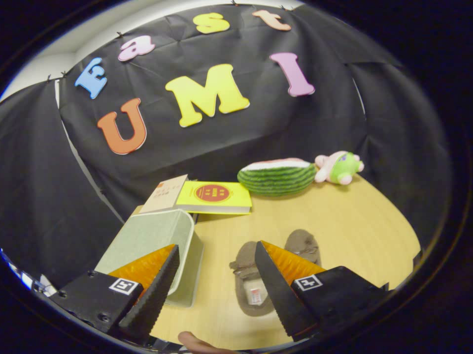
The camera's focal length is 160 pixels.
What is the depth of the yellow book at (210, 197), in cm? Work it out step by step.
Actual size ~ 26.9 cm
Edges: (178, 196), (250, 199)
Size in the image = sqrt((250 - 178)**2 + (199 - 196)**2) = 72 px
Depth = focal length * actual size / size in the image = 160 * 26.9 / 72 = 59.8 cm
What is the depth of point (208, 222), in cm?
58.1
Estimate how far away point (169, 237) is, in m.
0.31
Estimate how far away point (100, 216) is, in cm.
89.4
